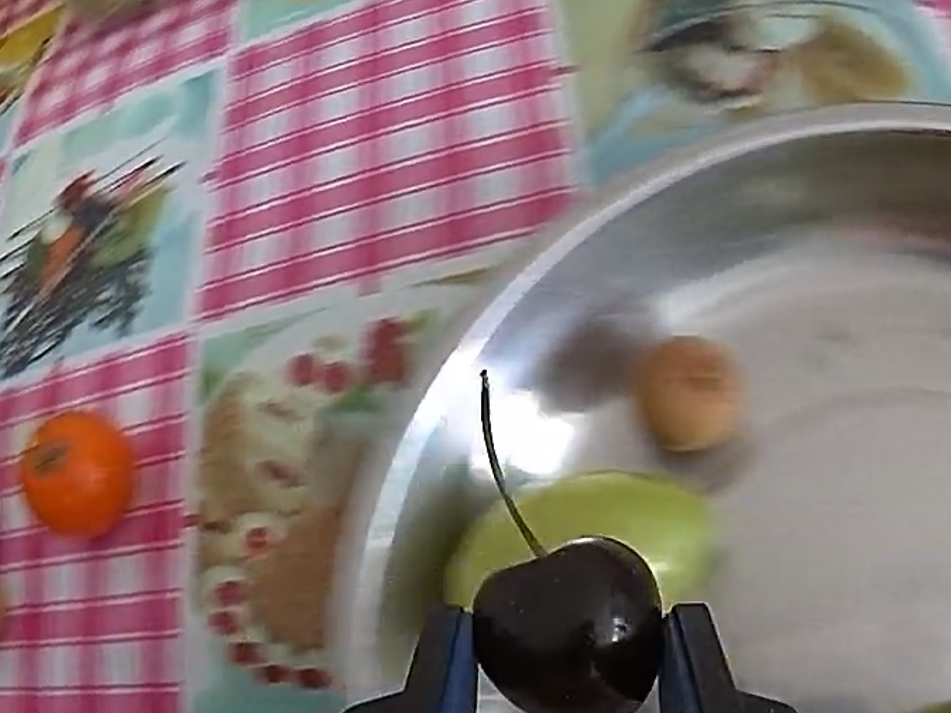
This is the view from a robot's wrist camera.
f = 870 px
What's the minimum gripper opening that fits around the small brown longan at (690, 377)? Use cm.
roughly 2 cm

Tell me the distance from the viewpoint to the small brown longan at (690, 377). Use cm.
About 18 cm.

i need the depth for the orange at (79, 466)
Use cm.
Close to 21 cm.

